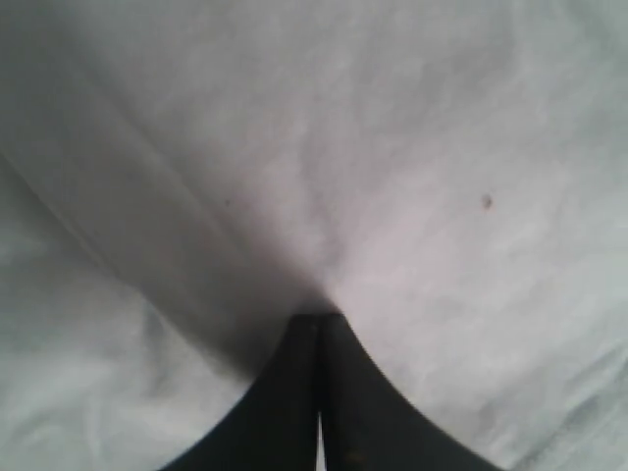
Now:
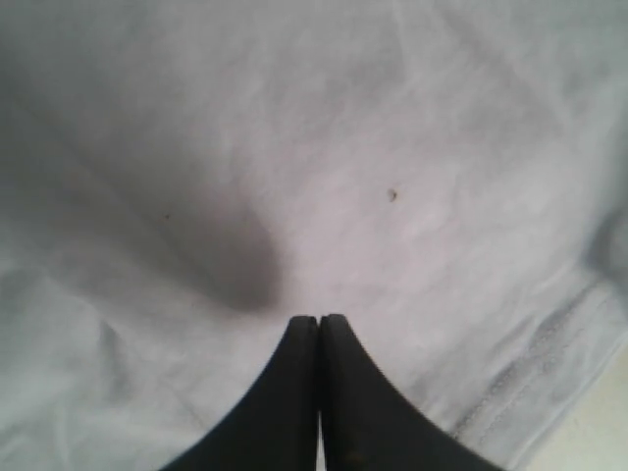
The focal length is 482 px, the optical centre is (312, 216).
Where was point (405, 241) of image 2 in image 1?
[489, 254]
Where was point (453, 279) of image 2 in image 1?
[539, 301]
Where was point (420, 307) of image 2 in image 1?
[496, 329]
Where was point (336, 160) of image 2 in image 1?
[421, 155]
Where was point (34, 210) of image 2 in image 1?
[82, 186]
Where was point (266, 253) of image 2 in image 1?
[331, 254]
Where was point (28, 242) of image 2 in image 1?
[74, 221]
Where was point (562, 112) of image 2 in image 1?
out of view
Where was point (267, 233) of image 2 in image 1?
[334, 231]
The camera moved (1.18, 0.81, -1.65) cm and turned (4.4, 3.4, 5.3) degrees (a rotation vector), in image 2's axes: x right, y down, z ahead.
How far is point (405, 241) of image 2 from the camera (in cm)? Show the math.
Match in image 1: (489, 254)
Lens distortion: small
With the camera's turn undone = (489, 254) rotated by (-4.4, -3.4, -5.3) degrees = (463, 275)
Disparity in x = 463 - 405 = 58 px
Pixels from centre = 463 - 312 = 151 px
Depth = (focal length * move right - pixels from centre * move ahead) / disparity = (482 * 1.18 - 151 * (-1.65)) / 58 = (568.76 - (-249.15)) / 58 = 817.91 / 58 = 14.1 cm
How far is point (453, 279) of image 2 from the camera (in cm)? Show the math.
Match in image 1: (539, 301)
Lens distortion: small
With the camera's turn undone = (539, 301) rotated by (-4.4, -3.4, -5.3) degrees = (516, 317)
Disparity in x = 516 - 453 = 63 px
Pixels from centre = 516 - 312 = 204 px
Depth = (focal length * move right - pixels from centre * move ahead) / disparity = (482 * 1.18 - 204 * (-1.65)) / 63 = (568.76 - (-336.6)) / 63 = 905.36 / 63 = 14.4 cm
